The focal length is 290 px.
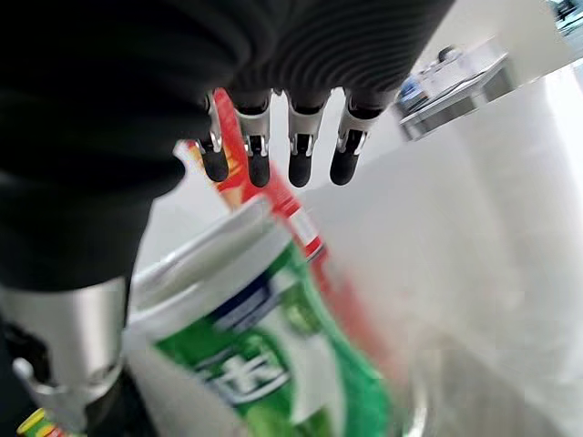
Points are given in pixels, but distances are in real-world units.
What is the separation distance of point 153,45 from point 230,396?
12.6 centimetres

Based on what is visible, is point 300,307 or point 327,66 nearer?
point 327,66

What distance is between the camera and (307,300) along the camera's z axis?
0.126m

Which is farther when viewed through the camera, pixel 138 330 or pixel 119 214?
pixel 138 330

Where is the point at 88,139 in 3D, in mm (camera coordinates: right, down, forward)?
(-31, -15, 47)

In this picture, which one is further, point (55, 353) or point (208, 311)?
point (208, 311)

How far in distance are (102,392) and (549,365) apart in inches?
9.36

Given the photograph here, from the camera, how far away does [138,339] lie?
0.376 feet

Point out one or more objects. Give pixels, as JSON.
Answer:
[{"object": "red can", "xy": [274, 195]}, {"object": "jar", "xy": [265, 356]}]

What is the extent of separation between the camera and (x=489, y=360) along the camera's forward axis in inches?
7.48

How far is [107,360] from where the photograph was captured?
67 millimetres

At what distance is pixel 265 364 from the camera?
0.120 m

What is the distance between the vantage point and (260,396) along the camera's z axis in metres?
0.123

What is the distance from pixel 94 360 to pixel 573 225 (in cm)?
29.6

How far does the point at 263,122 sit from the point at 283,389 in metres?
0.120

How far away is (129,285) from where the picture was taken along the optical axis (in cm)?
6.7

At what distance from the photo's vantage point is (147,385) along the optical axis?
14.6 centimetres

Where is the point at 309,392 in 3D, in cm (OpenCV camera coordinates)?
(1.4, 7.0, 12.6)
